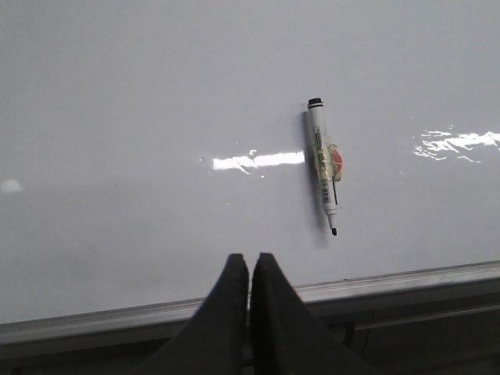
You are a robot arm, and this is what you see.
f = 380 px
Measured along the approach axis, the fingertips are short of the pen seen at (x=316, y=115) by 27.3 cm.
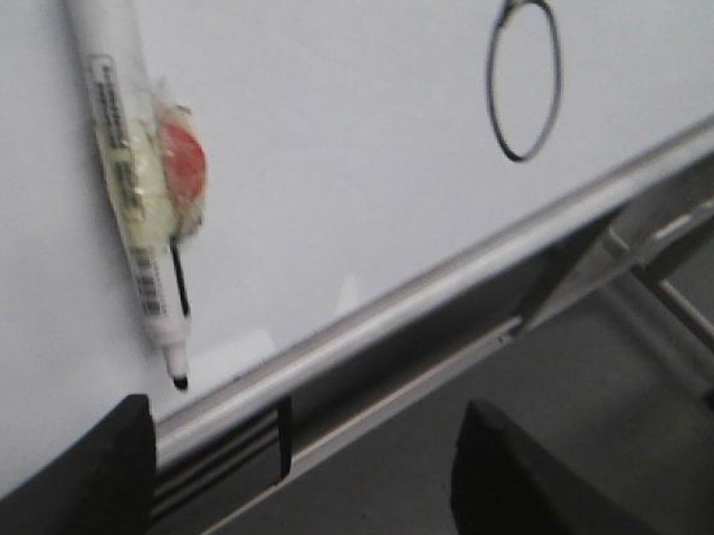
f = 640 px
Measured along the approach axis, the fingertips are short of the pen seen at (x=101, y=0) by 7.5 cm.
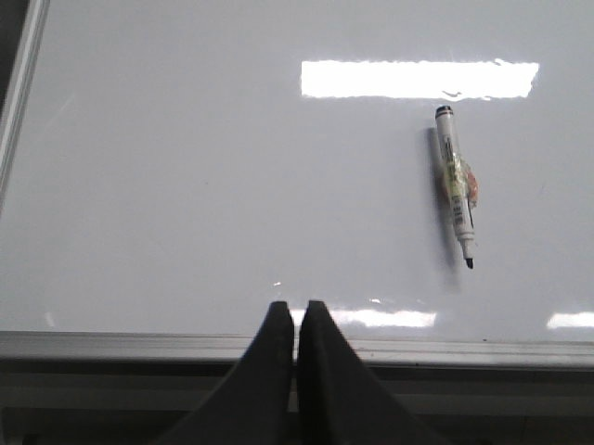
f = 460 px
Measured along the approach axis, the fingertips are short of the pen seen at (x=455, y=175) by 25.6 cm.
